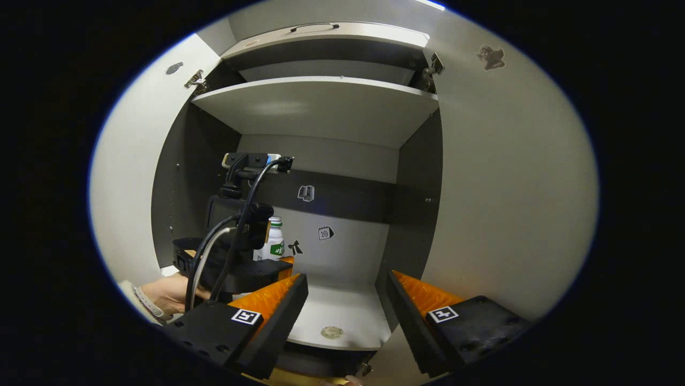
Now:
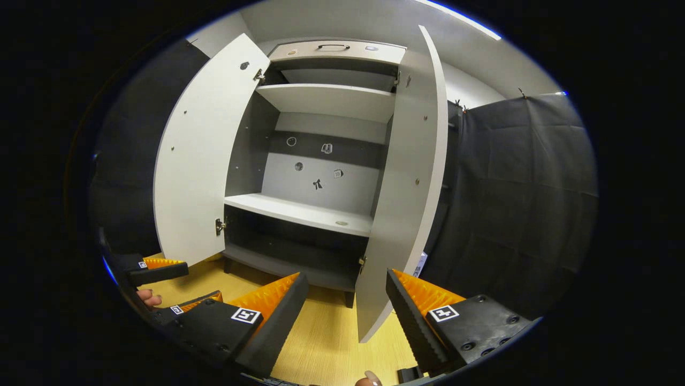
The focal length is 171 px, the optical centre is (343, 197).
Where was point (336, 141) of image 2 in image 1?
[321, 181]
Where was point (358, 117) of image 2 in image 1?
[355, 138]
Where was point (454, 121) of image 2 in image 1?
hidden
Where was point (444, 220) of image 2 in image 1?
hidden
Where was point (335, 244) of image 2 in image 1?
hidden
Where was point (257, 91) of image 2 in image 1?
[193, 103]
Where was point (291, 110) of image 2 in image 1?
[253, 131]
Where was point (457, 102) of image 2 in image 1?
hidden
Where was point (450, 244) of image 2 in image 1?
hidden
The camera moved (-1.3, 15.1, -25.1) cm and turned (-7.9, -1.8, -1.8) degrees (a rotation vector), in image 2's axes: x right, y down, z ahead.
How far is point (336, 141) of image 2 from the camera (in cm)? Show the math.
Match in image 1: (321, 181)
Lens distortion: too large to triangulate
Depth by eye ≈ 66.0 cm
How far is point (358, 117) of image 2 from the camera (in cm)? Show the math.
Match in image 1: (355, 138)
Lens distortion: too large to triangulate
Depth by eye ≈ 62.7 cm
